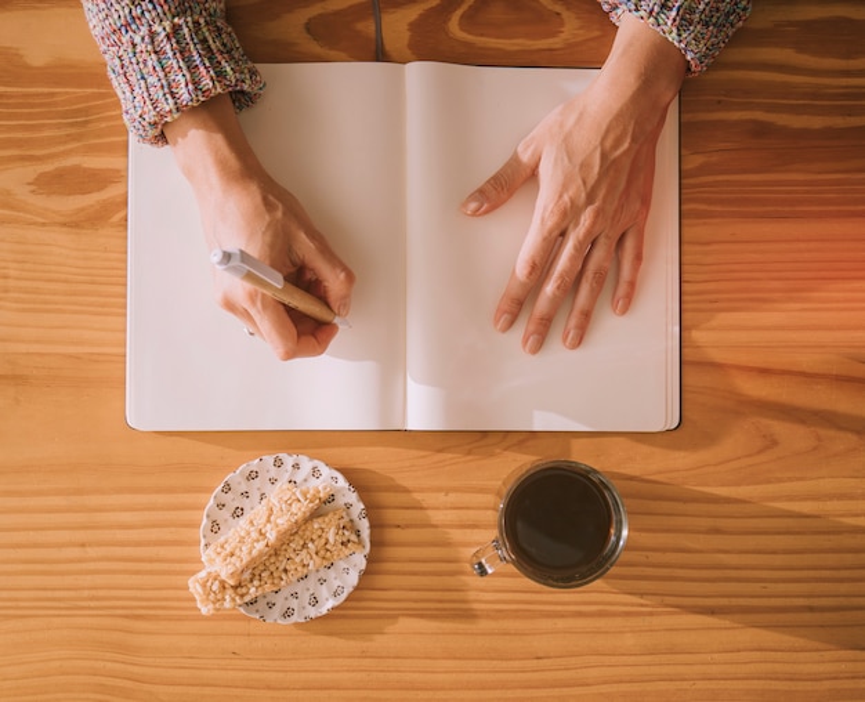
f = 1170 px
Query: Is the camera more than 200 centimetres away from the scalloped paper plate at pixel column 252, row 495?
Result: No.
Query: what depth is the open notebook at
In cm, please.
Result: Approximately 80 centimetres.
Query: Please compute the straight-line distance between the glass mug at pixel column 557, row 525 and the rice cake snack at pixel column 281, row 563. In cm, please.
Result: Approximately 19 centimetres.
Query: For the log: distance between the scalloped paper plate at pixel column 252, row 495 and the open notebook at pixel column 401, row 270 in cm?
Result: Approximately 19 centimetres.
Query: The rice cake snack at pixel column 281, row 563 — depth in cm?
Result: Approximately 79 centimetres.
